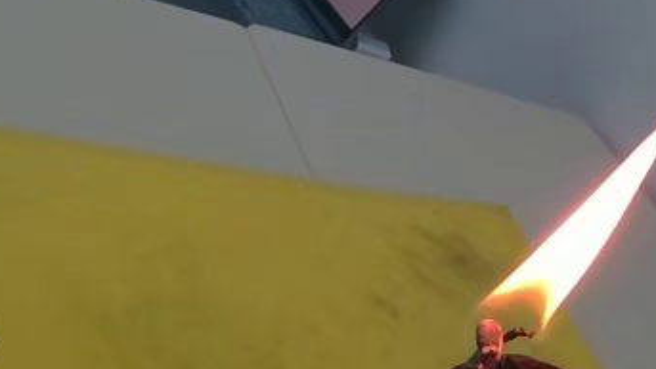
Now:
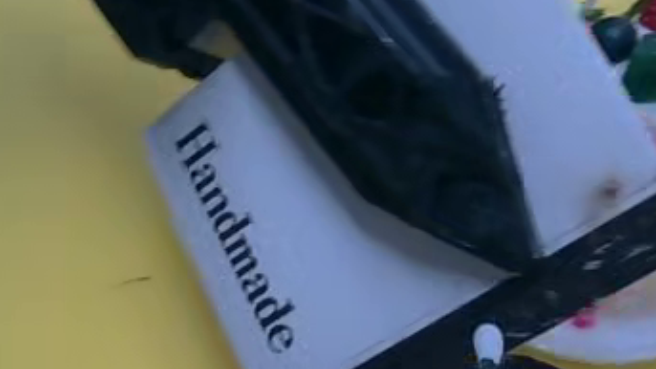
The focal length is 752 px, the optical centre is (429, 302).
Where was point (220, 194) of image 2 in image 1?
out of view
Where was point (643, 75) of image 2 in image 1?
out of view
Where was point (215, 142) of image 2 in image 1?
out of view
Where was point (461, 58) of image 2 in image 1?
out of view
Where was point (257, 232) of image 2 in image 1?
out of view
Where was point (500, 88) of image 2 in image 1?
out of view
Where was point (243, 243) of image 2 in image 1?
out of view
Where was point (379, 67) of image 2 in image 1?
out of view
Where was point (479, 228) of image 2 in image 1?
out of view
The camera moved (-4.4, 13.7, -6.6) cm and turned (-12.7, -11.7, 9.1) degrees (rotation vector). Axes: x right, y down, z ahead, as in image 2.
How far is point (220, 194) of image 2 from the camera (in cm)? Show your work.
Same point in image 1: out of view, so can't triangulate
Depth by eye ~ 15.3 cm
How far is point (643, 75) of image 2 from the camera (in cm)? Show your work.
Same point in image 1: out of view, so can't triangulate
Depth by eye ~ 20.5 cm
